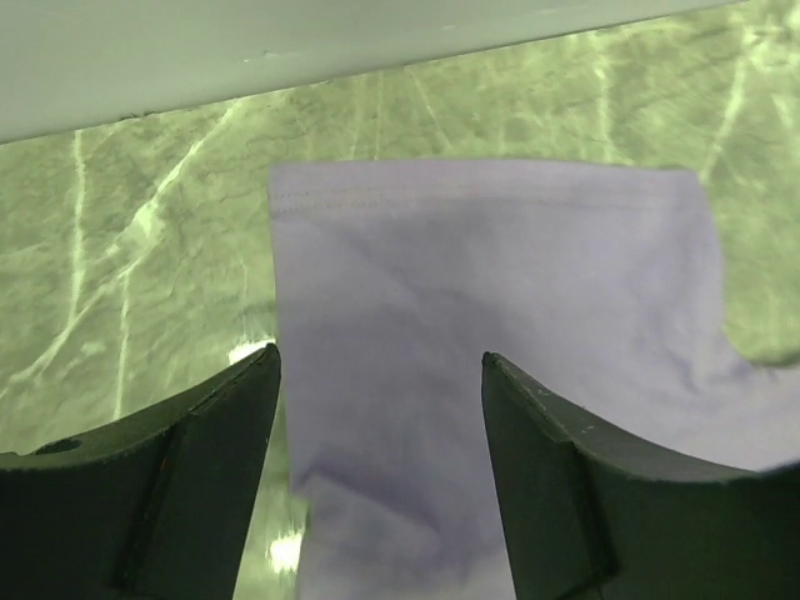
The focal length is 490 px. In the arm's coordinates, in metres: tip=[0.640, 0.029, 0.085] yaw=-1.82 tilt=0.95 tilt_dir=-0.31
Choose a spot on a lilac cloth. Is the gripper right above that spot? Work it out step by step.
Lilac cloth: at (579, 271)
Going straight down, the gripper lands at: (373, 354)
Offset right in the image ~ 0.091 m
Offset up in the image ~ 0.037 m
Image right, in the arm's axes = (cos(yaw), sin(yaw)) = (cos(-1.82), sin(-1.82)) = (-0.247, -0.969)
Image up, in the arm's axes = (-sin(yaw), cos(yaw)) = (0.969, -0.247)
Move = offset right * image right + offset up * image up = 0.091 * (-0.247, -0.969) + 0.037 * (0.969, -0.247) = (0.013, -0.097) m
Goal = tip + move = (0.640, 0.029) + (0.013, -0.097) = (0.653, -0.068) m
Distance to move = sqrt(0.013**2 + (-0.097)**2) = 0.098 m
Lined up (within 0.02 m)? 0.098 >= 0.02, so no
